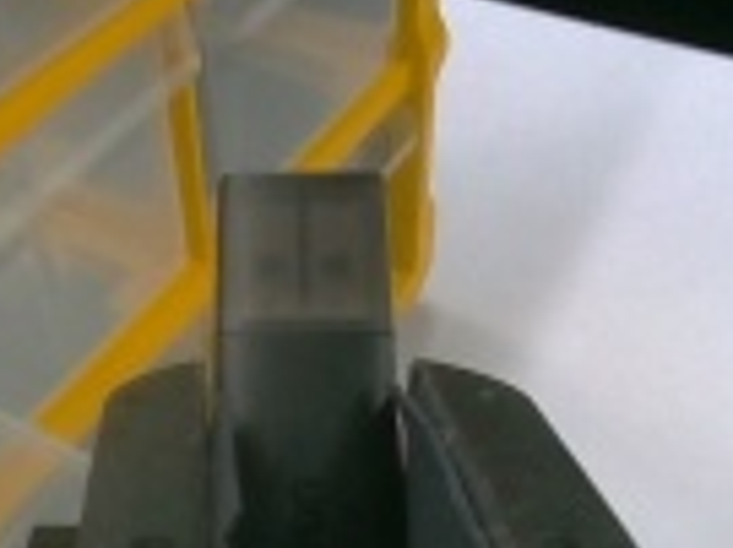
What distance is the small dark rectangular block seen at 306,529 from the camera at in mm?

90 mm.

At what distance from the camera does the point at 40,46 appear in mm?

241 mm.

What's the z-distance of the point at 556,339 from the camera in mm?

492 mm.

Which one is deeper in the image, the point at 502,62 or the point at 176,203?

The point at 502,62.

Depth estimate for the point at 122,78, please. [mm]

268 mm.

